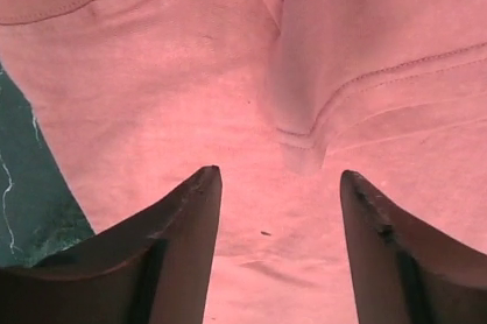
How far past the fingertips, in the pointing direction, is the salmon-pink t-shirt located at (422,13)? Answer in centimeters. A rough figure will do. 6 centimeters
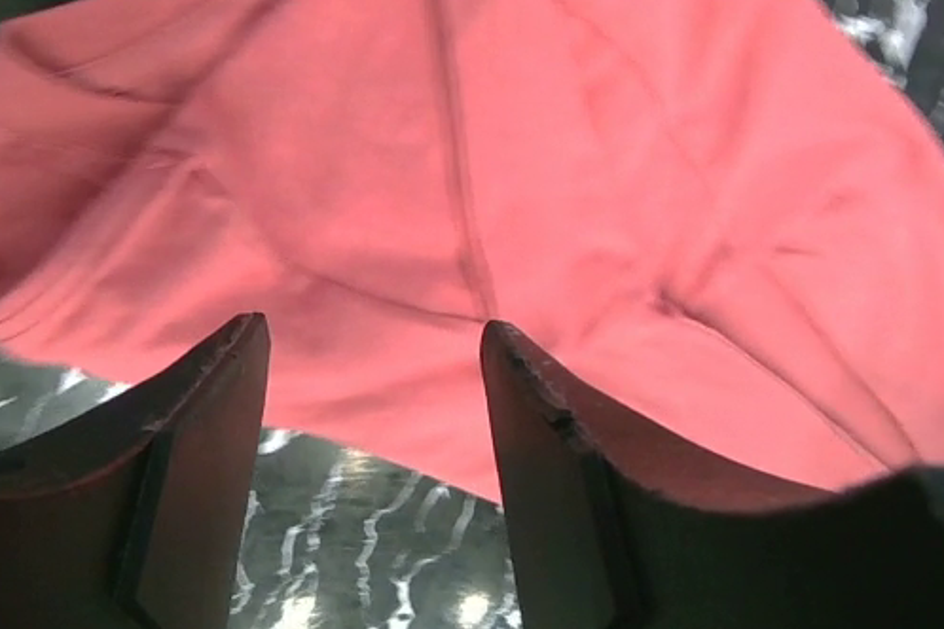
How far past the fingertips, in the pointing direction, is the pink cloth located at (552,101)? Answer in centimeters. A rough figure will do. 12 centimeters
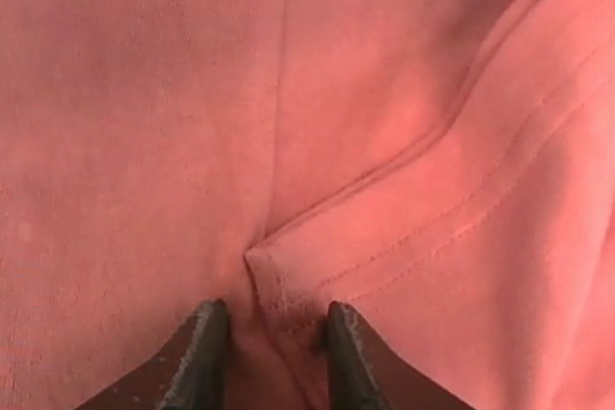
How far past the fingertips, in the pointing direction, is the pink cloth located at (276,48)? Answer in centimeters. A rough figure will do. 5 centimeters
